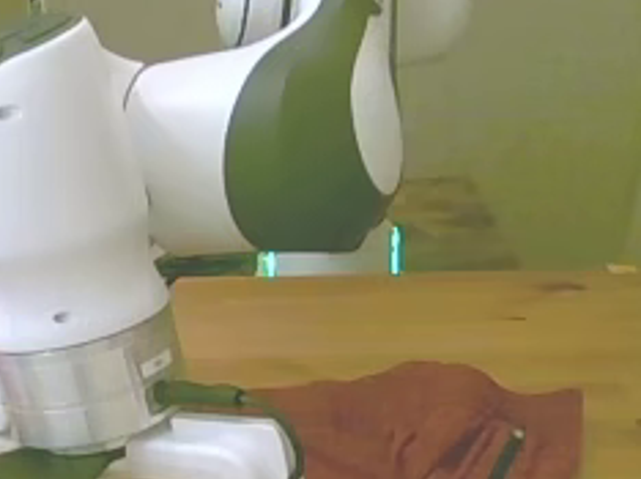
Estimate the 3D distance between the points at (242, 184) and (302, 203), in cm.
2.8
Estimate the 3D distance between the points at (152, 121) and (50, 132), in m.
0.08
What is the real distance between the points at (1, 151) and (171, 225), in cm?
10.3
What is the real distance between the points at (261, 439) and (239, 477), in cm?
1.9
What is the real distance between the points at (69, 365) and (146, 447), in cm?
5.2
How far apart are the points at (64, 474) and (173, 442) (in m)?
0.08
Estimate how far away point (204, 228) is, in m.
0.50
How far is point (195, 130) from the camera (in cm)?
48.2
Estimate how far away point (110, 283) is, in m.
0.46
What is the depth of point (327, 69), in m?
0.46
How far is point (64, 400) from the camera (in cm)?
46.7
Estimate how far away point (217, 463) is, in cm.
45.5
